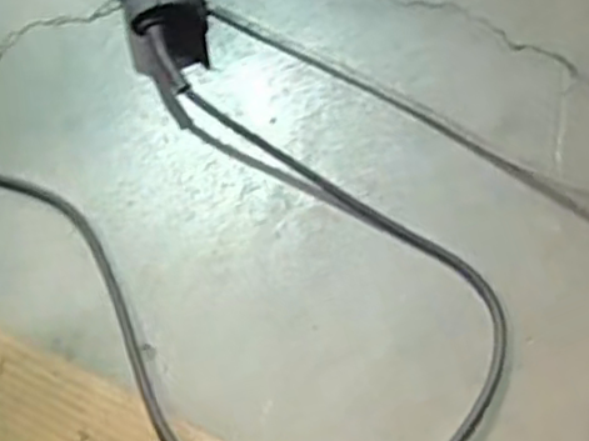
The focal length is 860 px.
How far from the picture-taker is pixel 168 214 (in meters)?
0.58

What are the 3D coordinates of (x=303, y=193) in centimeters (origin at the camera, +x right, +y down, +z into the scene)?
(0.5, -1.9, 58.3)

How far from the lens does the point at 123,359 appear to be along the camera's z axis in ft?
1.79

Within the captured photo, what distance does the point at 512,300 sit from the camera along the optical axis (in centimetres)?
57.5

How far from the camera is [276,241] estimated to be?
0.58 metres

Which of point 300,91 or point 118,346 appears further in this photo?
point 300,91

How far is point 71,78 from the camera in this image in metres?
0.60

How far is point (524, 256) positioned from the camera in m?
0.59

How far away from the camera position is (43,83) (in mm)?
596

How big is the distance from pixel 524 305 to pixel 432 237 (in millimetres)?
70

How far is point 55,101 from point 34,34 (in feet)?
0.19

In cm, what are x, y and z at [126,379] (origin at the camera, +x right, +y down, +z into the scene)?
(-10.6, 10.0, 54.2)

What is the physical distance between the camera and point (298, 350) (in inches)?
22.28

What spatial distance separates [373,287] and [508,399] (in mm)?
104

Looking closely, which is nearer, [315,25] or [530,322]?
[530,322]

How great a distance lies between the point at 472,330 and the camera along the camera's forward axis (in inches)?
22.57

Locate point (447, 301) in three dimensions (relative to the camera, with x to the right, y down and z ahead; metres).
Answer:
(0.097, 0.052, 0.578)

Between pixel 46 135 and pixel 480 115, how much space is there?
303 millimetres

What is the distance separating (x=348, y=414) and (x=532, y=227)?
0.567 feet

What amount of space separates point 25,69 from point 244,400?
27.8cm
